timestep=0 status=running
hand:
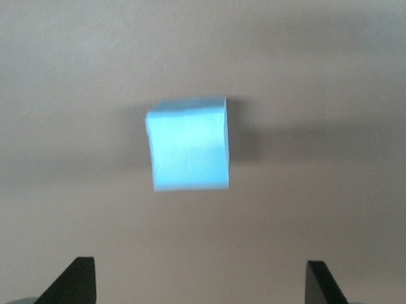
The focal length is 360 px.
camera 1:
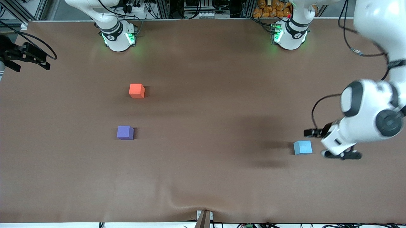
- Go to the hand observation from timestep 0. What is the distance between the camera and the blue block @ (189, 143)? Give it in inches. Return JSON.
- {"value_in": 10.6}
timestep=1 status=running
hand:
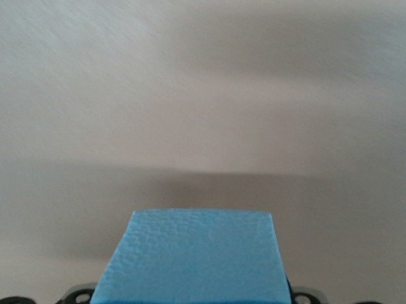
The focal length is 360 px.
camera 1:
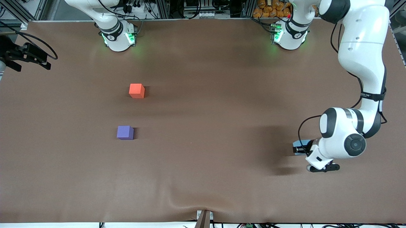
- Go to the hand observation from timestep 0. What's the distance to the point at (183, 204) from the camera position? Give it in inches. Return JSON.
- {"value_in": 13.7}
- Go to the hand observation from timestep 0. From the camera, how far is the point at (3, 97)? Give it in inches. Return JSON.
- {"value_in": 12.9}
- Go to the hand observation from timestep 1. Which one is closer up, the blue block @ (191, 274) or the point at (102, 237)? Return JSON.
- {"value": "blue block @ (191, 274)"}
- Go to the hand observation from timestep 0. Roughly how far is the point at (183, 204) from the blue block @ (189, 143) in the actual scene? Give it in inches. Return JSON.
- {"value_in": 3.9}
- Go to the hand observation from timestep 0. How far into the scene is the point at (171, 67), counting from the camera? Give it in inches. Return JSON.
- {"value_in": 12.2}
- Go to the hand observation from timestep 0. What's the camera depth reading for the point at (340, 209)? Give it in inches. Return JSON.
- {"value_in": 13.4}
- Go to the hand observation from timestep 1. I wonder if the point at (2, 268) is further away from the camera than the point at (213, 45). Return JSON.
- {"value": true}
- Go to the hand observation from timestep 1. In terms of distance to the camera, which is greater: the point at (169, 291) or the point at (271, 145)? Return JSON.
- {"value": "point at (271, 145)"}
